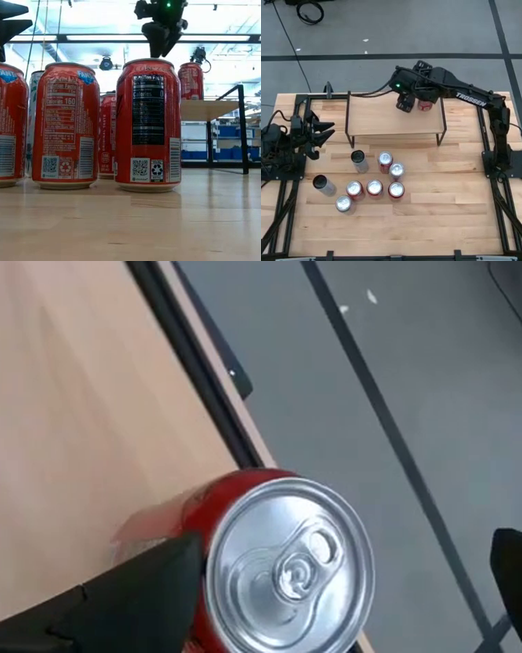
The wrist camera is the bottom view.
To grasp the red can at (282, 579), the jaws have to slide left.
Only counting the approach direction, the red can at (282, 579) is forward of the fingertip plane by 8 mm.
